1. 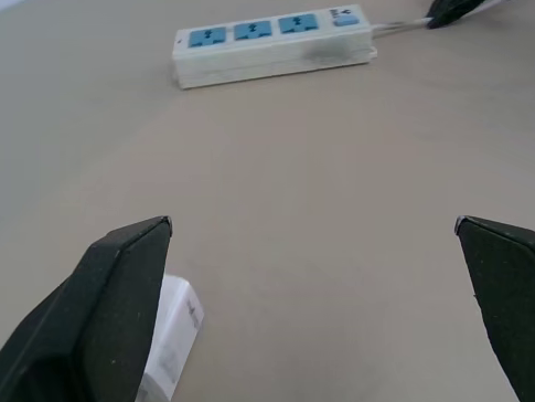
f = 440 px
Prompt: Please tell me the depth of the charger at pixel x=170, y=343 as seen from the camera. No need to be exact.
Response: Approx. 18 cm

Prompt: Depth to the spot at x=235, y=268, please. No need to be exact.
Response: Approx. 24 cm

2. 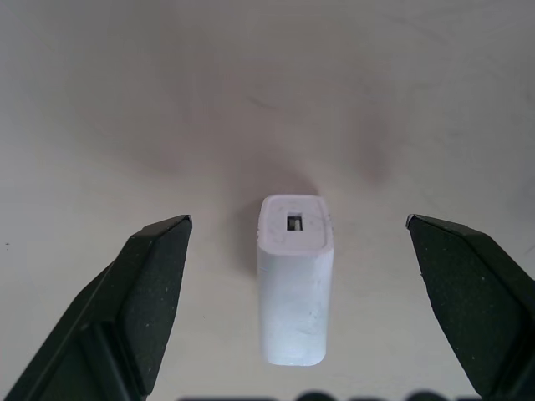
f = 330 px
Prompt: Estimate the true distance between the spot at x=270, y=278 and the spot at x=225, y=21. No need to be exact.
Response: Approx. 7 cm

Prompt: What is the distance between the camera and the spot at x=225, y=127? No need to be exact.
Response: Approx. 10 cm

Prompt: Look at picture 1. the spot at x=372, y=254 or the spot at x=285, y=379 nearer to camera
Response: The spot at x=285, y=379

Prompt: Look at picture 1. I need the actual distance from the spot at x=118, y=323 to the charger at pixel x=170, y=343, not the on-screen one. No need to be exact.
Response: Approx. 12 cm

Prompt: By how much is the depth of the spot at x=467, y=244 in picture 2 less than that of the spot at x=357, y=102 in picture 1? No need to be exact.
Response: 26 cm

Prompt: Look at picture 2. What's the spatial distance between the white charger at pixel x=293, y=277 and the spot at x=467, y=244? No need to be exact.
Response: Approx. 5 cm

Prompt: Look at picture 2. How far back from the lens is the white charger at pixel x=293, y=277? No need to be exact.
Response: Approx. 10 cm

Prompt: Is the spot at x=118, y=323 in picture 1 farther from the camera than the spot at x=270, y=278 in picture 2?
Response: No

